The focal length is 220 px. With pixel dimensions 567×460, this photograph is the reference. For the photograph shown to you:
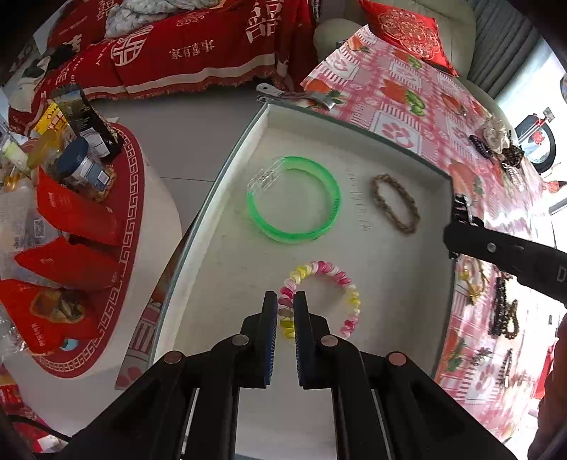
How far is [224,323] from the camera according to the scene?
0.15 m

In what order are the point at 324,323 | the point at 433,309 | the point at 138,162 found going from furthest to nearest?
the point at 138,162, the point at 433,309, the point at 324,323

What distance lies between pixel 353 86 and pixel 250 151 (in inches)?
8.34

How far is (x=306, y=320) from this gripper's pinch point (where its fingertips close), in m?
0.04

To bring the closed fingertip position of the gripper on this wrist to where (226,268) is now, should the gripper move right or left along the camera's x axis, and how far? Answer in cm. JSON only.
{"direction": "left", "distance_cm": 4.5}

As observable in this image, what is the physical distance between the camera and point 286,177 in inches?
7.39

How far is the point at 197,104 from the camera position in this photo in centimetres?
86.0

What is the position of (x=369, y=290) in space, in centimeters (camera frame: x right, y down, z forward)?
(6.8, 4.0, 16.7)

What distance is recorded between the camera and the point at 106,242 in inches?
12.22

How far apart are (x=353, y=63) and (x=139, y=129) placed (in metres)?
1.04

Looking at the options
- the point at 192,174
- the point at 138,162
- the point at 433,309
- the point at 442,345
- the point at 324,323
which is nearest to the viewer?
the point at 324,323

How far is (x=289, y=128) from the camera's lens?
0.651 ft

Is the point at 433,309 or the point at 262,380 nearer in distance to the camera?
the point at 262,380

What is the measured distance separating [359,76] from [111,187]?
0.55 m

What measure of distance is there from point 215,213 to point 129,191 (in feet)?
1.24

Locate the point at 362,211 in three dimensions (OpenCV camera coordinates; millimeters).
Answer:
(68, -28, 186)

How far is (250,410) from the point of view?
0.433 feet

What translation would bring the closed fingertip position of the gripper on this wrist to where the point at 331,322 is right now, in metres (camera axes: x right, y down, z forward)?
(0.034, 0.026, 0.024)

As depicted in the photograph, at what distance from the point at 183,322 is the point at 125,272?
30.4 cm

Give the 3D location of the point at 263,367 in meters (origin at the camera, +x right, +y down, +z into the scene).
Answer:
(-0.008, 0.045, 0.070)

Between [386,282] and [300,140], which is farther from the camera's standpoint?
[300,140]

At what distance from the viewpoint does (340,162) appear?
19.8 centimetres

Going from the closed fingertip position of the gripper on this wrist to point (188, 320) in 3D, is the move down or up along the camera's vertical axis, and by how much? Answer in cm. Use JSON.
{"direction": "down", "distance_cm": 2.5}

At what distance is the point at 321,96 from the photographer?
230 mm

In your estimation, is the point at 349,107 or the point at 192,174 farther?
the point at 192,174

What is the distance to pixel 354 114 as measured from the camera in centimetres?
23.3

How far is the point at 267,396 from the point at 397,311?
0.417 ft
